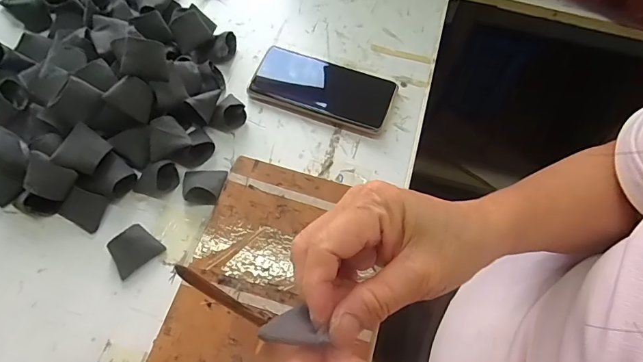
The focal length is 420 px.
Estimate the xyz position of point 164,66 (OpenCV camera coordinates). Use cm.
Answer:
(-15.8, -11.6, 42.7)

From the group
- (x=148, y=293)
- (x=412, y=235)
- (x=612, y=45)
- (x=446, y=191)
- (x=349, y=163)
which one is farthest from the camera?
(x=446, y=191)

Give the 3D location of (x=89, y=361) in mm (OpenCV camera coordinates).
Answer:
(-198, 154, 364)

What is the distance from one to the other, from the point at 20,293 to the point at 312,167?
0.30m

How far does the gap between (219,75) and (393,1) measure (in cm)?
25.6

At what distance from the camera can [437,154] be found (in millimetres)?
1140

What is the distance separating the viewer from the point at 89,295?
0.39 metres

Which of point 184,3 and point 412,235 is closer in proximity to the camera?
point 412,235

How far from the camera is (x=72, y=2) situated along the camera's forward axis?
0.50m

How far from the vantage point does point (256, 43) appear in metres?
0.52

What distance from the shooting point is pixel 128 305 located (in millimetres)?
386

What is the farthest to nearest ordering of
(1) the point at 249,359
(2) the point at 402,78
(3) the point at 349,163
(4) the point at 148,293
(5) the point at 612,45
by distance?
(5) the point at 612,45 > (2) the point at 402,78 > (3) the point at 349,163 > (4) the point at 148,293 > (1) the point at 249,359

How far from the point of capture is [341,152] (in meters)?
0.46

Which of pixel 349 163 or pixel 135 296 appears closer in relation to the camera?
pixel 135 296

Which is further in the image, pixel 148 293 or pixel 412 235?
pixel 148 293

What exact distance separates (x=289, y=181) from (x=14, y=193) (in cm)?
26.8

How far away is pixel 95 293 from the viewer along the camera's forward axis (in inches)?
15.36

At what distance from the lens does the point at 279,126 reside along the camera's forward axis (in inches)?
18.35

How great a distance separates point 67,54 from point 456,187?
0.91 m

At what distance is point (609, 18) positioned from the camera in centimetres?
52.9

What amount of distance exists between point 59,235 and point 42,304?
0.06 m

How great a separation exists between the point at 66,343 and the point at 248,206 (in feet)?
0.64

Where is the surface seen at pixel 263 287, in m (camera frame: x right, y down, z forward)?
(-0.052, 0.097, 0.381)
